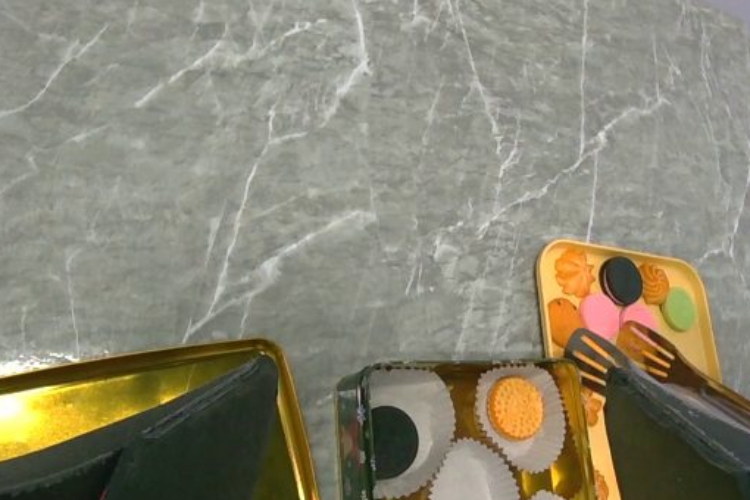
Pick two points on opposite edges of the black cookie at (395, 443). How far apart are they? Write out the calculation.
True span ≈ 4.4 cm
Opposite edges: (393, 407), (398, 476)
Apparent span = √((398 − 393)² + (476 − 407)²) = 69 px
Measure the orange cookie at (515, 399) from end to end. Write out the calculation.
True span ≈ 4.5 cm
Opposite edges: (515, 377), (515, 438)
Apparent span = 438 − 377 = 61 px
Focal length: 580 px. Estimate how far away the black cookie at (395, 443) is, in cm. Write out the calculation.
Depth = focal length × true span / apparent span = 580 × 4.4 / 69 = 37.0 cm
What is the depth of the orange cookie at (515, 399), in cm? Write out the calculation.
Depth = focal length × true span / apparent span = 580 × 4.5 / 61 = 42.8 cm
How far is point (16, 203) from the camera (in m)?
0.315
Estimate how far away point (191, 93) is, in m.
0.383
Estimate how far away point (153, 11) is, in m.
0.383
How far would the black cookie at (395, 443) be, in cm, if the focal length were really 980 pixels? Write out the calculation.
Depth = focal length × true span / apparent span = 980 × 4.4 / 69 = 62.5 cm
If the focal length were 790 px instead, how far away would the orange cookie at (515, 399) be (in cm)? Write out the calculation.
Depth = focal length × true span / apparent span = 790 × 4.5 / 61 = 58.3 cm
